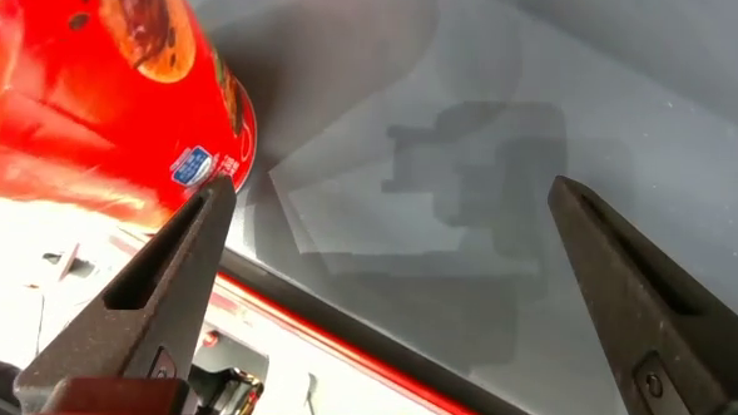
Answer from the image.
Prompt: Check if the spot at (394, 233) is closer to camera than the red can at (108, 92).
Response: no

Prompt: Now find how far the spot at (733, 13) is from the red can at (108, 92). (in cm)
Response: 23.3 centimeters or so.

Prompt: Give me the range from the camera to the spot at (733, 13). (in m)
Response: About 0.174 meters from the camera.

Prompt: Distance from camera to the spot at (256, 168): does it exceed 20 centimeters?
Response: no

